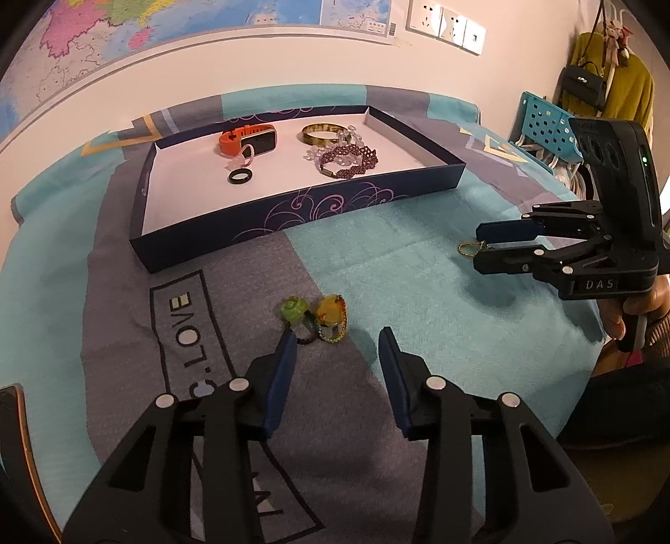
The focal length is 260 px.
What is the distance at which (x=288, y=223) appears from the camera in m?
0.178

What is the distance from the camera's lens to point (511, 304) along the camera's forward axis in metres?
0.158

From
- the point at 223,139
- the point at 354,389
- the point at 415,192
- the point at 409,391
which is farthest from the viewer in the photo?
the point at 223,139

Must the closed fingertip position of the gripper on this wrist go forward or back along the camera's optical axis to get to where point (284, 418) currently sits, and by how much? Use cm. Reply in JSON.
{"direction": "back", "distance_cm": 2.8}

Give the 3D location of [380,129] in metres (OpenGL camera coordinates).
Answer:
(0.060, 0.197, -0.319)

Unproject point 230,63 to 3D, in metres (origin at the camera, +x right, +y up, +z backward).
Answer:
(-0.159, 0.306, -0.265)

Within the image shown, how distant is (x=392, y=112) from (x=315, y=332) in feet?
1.556

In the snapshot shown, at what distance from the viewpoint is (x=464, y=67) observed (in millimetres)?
423

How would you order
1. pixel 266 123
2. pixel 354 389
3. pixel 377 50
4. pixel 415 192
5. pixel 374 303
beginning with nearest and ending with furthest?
1. pixel 354 389
2. pixel 374 303
3. pixel 415 192
4. pixel 266 123
5. pixel 377 50

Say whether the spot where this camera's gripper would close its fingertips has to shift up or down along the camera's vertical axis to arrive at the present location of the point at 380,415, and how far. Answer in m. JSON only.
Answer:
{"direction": "down", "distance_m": 0.035}

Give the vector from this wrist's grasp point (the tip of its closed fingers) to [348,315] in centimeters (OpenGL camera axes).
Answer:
(0.7, 0.9, -1.3)

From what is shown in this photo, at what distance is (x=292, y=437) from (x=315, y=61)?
477mm

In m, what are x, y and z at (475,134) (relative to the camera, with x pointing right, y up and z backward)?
(0.278, 0.272, -0.412)

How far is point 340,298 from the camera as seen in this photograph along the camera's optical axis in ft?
0.439

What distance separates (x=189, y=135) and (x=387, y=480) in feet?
1.157

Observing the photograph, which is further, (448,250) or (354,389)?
(448,250)

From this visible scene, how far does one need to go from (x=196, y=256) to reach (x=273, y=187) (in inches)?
3.62

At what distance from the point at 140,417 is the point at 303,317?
96 mm

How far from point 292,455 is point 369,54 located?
54.2 cm

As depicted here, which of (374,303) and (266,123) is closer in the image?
(374,303)

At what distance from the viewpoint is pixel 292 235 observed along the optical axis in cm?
17.7

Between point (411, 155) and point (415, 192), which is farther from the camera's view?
point (411, 155)

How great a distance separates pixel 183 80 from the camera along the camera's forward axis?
0.812 feet

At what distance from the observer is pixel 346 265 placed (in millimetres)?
165

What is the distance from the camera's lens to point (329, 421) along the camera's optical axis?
0.105 m

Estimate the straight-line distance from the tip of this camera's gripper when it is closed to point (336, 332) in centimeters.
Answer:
0.3

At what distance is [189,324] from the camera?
0.126m
